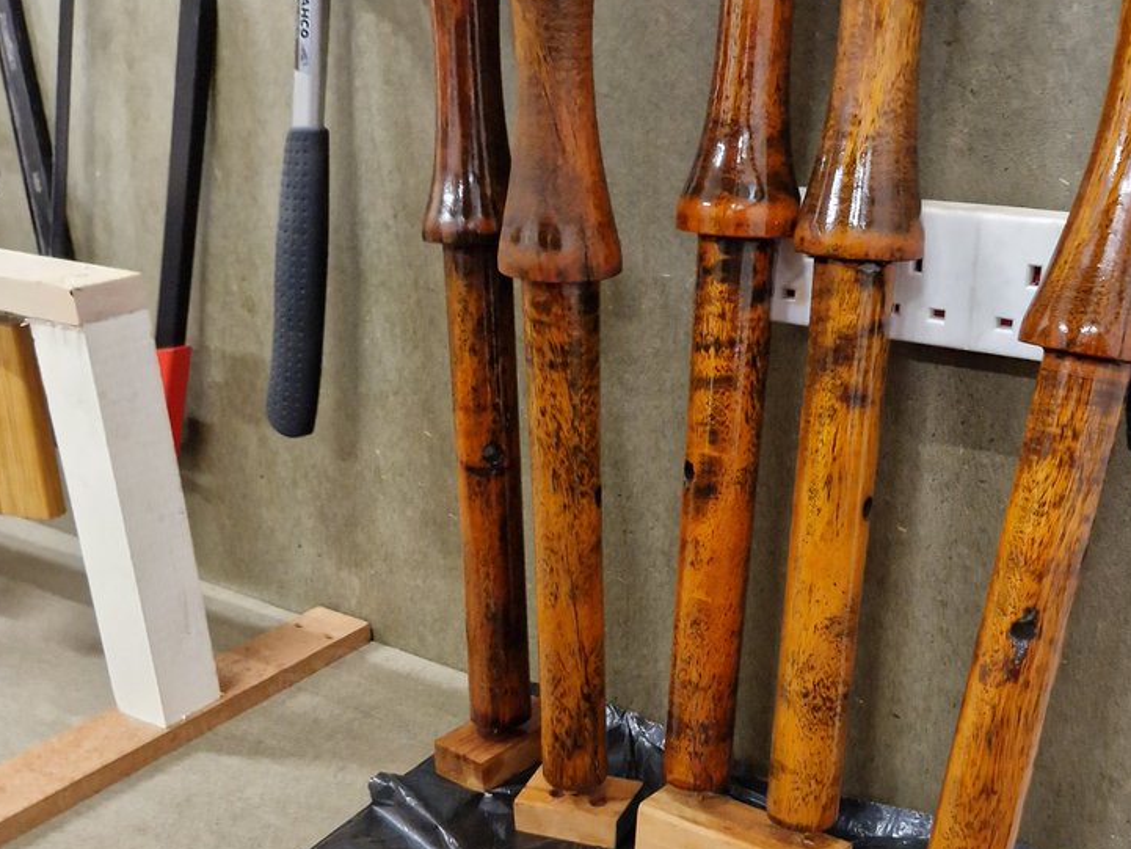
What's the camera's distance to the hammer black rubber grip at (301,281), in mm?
833 mm

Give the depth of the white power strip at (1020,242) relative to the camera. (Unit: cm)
64.4 cm

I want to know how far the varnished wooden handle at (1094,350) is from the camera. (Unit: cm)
54.8 cm

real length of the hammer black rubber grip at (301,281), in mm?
169 mm

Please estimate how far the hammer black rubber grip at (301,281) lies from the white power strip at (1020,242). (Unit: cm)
40.4 cm

